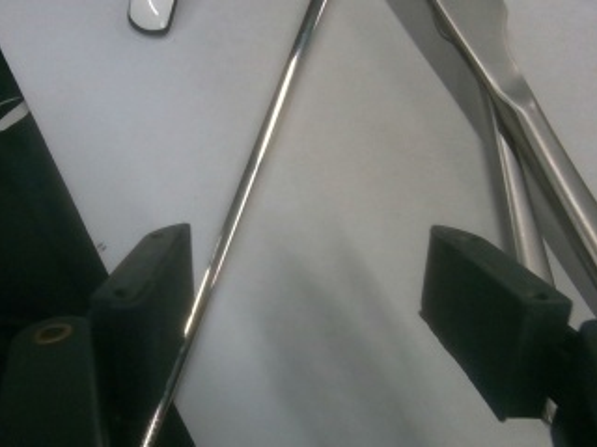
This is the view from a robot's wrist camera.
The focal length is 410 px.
How far off is the loose chopstick at x=250, y=168 from whoever took this picture? Use a full sentence.
The distance between the lens and the loose chopstick at x=250, y=168 is 14.3 centimeters.
does the surface at x=75, y=131 exceed 40 centimeters in distance from the camera
Yes or no?
no
Give me the range from the camera to the surface at x=114, y=185. Use a full sentence.
The surface at x=114, y=185 has a depth from the camera of 14.0 centimeters.
Camera-to-surface at x=105, y=51 range? Use a full sentence.
Along the camera's viewing axis, the surface at x=105, y=51 is 14.9 centimeters out.
What's the straight distance from the loose chopstick at x=250, y=168 over to the surface at x=114, y=185? Use a full sentence.
The real-world distance between the loose chopstick at x=250, y=168 and the surface at x=114, y=185 is approximately 4.9 centimeters.
